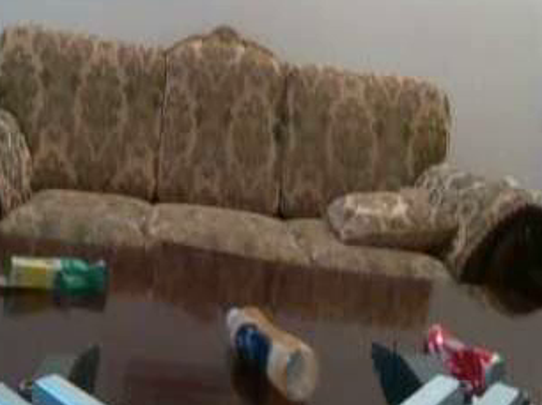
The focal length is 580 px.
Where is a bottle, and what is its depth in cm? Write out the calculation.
Pixel: (263, 345)
Endpoints: (257, 368), (287, 333)
Span in the image = √((287 − 257)² + (368 − 333)²) = 46 px
Real span ≈ 7.3 cm
Distance = focal length × real span ÷ span in the image = 580 × 7.3 ÷ 46 = 92.0 cm
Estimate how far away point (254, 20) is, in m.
2.843
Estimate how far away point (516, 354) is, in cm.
115.8
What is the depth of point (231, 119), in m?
2.548
